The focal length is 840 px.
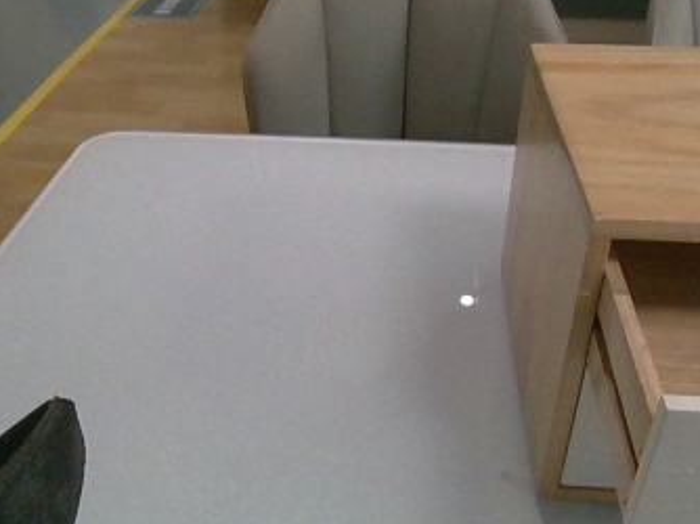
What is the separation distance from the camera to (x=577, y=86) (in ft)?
1.842

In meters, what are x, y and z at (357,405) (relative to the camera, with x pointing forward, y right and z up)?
(0.622, 0.005, -0.106)

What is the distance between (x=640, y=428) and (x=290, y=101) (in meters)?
0.953

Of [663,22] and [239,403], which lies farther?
[663,22]

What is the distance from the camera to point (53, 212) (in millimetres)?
866

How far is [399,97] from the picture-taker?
4.442 ft

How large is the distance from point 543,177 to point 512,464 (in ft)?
0.639

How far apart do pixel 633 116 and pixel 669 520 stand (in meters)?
0.260

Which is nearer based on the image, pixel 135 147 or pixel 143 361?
pixel 143 361

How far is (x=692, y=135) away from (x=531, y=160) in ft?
0.412

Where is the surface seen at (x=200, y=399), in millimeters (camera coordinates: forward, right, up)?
(628, -113, -103)

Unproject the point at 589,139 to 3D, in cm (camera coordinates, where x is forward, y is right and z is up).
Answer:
(48.7, 13.9, 7.1)

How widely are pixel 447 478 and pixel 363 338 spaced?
16.4 centimetres

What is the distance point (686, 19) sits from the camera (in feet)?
4.049

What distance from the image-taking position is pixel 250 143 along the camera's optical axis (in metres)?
1.019

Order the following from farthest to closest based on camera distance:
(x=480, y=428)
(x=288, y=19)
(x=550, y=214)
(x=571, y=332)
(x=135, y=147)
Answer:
(x=288, y=19), (x=135, y=147), (x=480, y=428), (x=550, y=214), (x=571, y=332)

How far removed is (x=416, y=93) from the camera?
134.7 centimetres

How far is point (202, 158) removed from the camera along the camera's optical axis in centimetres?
98.2

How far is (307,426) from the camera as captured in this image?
60.4 centimetres

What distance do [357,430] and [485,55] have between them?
83.4 cm

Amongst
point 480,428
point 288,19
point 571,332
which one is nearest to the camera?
point 571,332

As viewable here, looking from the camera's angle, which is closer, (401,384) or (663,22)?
(401,384)

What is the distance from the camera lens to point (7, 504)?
8.0 cm
